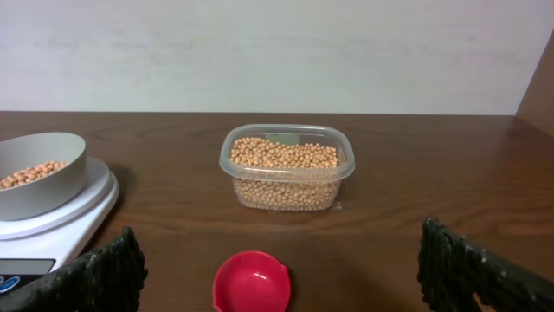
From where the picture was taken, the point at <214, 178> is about 413 millimetres away.
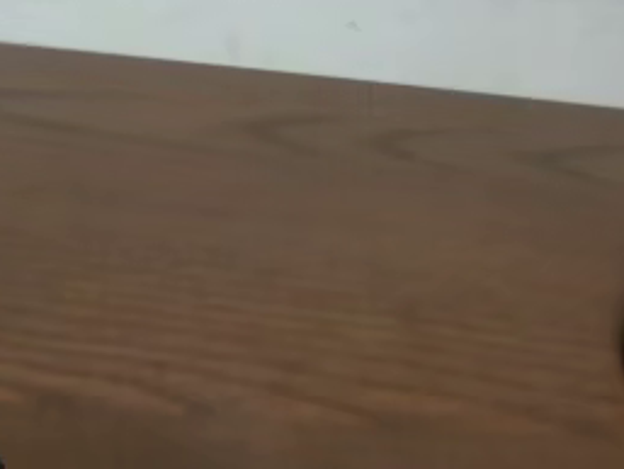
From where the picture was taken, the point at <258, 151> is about 504 millimetres away.
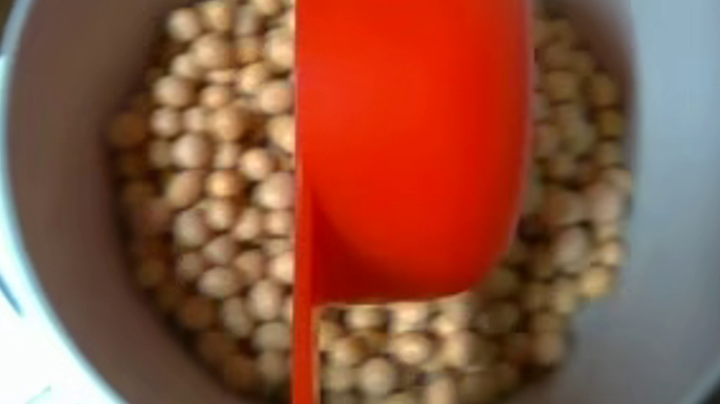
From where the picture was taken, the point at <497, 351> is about 153 millimetres away.
